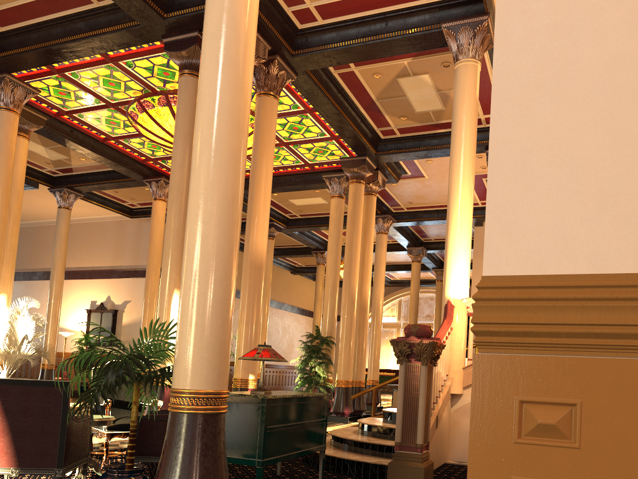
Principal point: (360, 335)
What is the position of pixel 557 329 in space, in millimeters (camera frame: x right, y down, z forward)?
(477, -17, 1318)

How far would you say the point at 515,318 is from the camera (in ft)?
4.45

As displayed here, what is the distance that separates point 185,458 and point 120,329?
17263 millimetres

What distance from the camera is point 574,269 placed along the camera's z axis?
4.40 ft

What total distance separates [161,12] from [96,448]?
5.96 m

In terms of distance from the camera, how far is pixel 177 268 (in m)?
7.83

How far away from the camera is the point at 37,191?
17.1 metres

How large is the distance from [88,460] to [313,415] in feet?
6.39

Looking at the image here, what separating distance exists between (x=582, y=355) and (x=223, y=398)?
261 cm

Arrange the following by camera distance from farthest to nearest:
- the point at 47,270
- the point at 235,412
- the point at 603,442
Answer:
the point at 47,270 > the point at 235,412 > the point at 603,442

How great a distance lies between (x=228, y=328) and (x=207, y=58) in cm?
176

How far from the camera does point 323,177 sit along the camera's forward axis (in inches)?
522

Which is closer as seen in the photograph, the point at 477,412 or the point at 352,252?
the point at 477,412

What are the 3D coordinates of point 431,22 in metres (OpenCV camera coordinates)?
(0.91, -4.38, 7.56)

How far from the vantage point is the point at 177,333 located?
345 cm

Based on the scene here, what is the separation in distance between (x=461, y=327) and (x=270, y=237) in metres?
12.0

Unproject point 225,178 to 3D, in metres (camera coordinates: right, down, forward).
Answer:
(-0.88, -1.01, 3.47)

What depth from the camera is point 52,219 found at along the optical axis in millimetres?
20428

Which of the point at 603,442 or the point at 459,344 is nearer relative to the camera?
the point at 603,442

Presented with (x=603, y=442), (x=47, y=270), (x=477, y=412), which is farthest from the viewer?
(x=47, y=270)

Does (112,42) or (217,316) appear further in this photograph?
(112,42)

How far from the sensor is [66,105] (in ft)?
35.9

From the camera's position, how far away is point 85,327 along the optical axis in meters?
19.5
